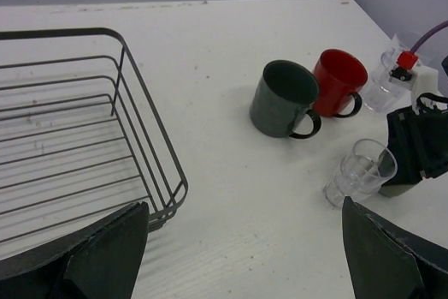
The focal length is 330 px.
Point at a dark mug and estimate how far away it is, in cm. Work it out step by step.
Pixel: (278, 98)
Endpoints: (285, 61), (285, 136)
Size in the image = 136 - 61 = 75 px
True size ~ 11.6 cm
Distance = focal length * true size / size in the image = 330 * 11.6 / 75 = 51.0 cm
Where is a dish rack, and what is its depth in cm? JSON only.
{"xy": [77, 148], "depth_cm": 42.0}
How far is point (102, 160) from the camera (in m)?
0.422
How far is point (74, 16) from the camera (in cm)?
54.9
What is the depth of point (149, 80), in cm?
52.0
